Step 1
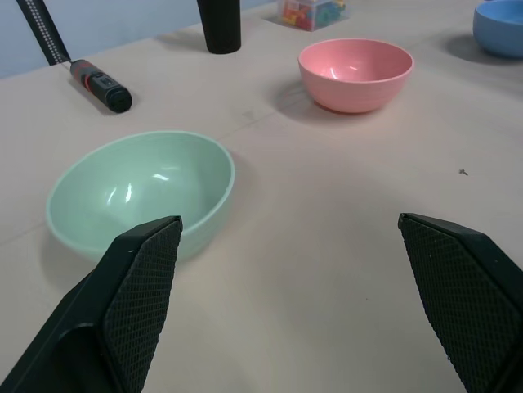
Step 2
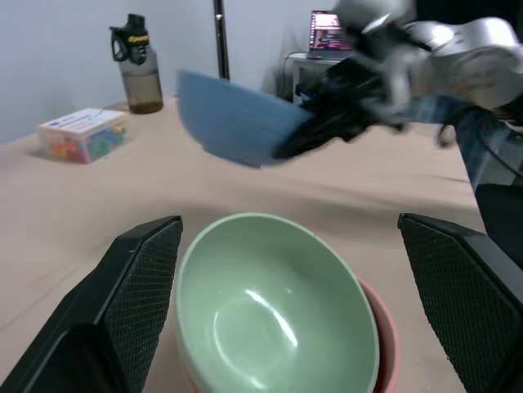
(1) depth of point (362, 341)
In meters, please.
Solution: 0.197 m
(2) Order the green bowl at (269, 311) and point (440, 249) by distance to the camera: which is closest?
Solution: point (440, 249)
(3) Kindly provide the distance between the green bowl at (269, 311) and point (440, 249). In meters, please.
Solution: 0.168 m
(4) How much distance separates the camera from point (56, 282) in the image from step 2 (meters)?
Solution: 0.311 m
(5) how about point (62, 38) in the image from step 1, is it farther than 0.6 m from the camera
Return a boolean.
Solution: true
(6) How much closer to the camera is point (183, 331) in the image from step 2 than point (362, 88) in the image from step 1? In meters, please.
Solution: 0.178 m
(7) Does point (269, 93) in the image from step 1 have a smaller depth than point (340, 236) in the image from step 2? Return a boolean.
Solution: false
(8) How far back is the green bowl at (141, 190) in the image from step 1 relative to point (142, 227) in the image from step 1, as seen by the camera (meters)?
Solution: 0.207 m
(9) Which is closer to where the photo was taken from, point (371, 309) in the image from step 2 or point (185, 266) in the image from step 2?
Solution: point (185, 266) in the image from step 2
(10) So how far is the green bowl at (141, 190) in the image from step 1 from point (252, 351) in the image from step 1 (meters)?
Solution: 0.174 m
